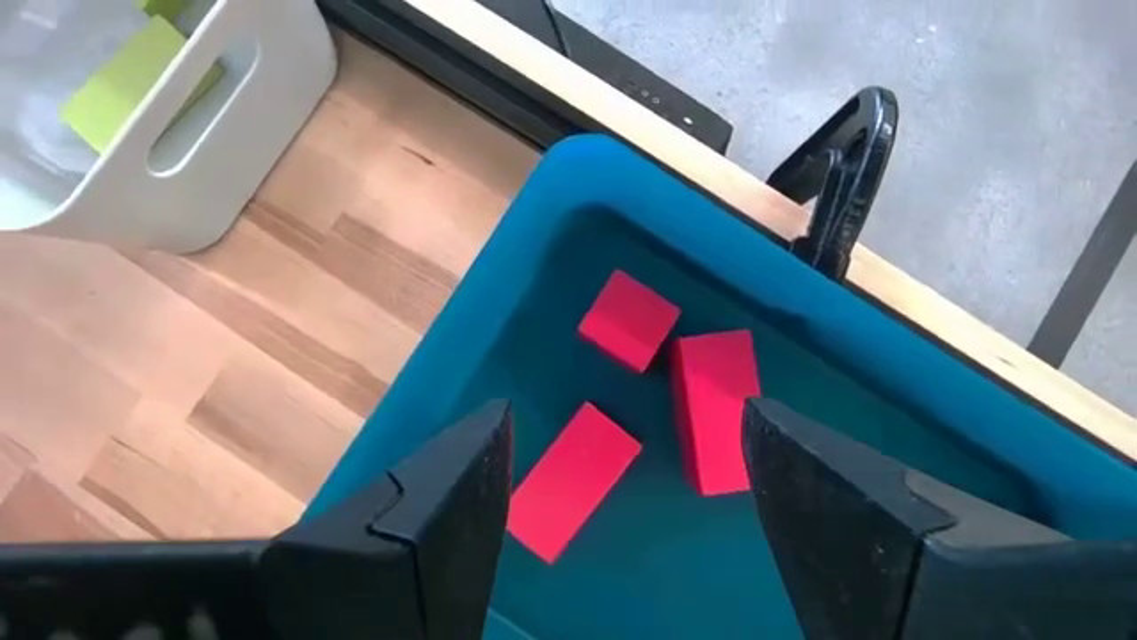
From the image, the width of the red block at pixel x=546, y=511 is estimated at 1 inch.
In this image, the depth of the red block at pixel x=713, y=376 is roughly 9 inches.
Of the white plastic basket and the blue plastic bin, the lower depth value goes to the white plastic basket.
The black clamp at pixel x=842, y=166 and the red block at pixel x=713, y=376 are 4 inches apart.
